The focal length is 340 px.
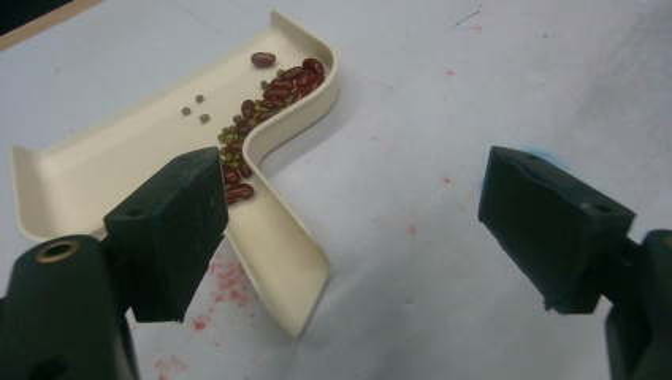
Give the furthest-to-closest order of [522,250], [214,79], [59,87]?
[59,87] > [214,79] > [522,250]

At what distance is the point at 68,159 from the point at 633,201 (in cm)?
28.2

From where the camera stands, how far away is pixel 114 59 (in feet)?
0.835

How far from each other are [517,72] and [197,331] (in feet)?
0.645

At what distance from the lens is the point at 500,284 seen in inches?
4.87

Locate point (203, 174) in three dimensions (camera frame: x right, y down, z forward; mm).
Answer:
(-35, -4, 90)

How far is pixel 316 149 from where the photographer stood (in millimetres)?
173

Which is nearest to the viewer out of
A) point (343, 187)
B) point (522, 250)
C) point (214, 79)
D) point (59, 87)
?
point (522, 250)

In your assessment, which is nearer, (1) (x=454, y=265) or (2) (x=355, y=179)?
(1) (x=454, y=265)

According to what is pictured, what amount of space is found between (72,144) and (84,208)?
0.056 metres

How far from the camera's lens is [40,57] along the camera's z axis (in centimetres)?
27.4

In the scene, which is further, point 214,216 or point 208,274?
point 208,274

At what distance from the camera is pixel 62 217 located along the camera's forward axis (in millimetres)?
175

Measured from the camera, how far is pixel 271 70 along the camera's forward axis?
0.215m

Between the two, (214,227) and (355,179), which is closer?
(214,227)

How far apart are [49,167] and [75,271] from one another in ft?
0.611

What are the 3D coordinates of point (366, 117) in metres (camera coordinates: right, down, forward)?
(0.017, -0.037, 0.180)

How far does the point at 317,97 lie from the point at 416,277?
0.319 ft

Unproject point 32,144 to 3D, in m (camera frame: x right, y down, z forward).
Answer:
(-0.190, -0.028, 0.214)

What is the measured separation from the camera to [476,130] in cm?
16.4

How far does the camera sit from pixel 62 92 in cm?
24.1

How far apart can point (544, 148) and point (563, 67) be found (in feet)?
0.189

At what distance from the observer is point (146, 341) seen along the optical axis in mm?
132
